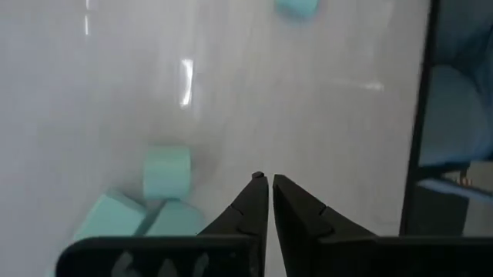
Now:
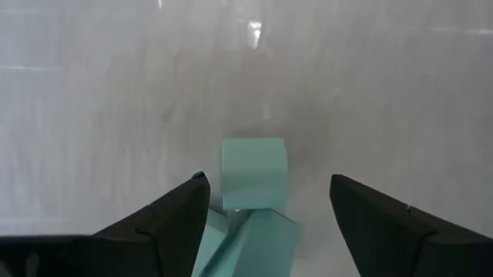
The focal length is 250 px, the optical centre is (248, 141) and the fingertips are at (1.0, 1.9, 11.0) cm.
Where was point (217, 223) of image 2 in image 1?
[139, 208]
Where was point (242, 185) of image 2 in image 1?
[159, 180]
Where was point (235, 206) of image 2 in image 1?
[153, 195]
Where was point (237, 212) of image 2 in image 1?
[155, 200]
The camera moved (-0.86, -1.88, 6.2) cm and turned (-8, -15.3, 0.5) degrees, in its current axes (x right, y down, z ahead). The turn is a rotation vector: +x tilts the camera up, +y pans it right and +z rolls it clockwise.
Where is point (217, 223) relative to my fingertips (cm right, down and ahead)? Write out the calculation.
Same point in image 1: (139, 208)
Lens distortion: small
Without the rotation = (139, 208) rotated by (8, 15.3, -0.5) degrees = (214, 169)
Shift in y = 169 - 223 = -54 px
Pixels from centre = 169 - 141 = 28 px
Depth = (focal length * move down - pixels from centre * move ahead) / shift = (250 * (-1.88) - 28 * 6.2) / (-54) = (-470 - 173.6) / (-54) = -643.6 / (-54) = 11.9 cm
Right of the camera = (x - centre x) * depth / focal length = (217 - 248) * 11.9 / 250 = -1.5 cm
Down from the camera = (y - centre y) * depth / focal length = (223 - 141) * 11.9 / 250 = 3.9 cm
From the fingertips = (right, down, depth) - fingertips = (-1.5, 3.9, 11.9) - (1.0, 1.9, 11.0) = (-2.5, 2.0, 0.9) cm
Between the fingers? no
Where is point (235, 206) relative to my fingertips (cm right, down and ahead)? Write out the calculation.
Same point in image 1: (153, 195)
Lens distortion: small
Without the rotation = (153, 195) rotated by (8, 15.3, -0.5) degrees = (225, 157)
Shift in y = 157 - 206 = -49 px
Pixels from centre = 157 - 141 = 16 px
Depth = (focal length * move down - pixels from centre * move ahead) / shift = (250 * (-1.88) - 16 * 6.2) / (-49) = (-470 - 99.2) / (-49) = -569.2 / (-49) = 11.6 cm
Right of the camera = (x - centre x) * depth / focal length = (235 - 248) * 11.6 / 250 = -0.6 cm
Down from the camera = (y - centre y) * depth / focal length = (206 - 141) * 11.6 / 250 = 3.0 cm
From the fingertips = (right, down, depth) - fingertips = (-0.6, 3.0, 11.6) - (1.0, 1.9, 11.0) = (-1.6, 1.1, 0.6) cm
Between the fingers? maybe
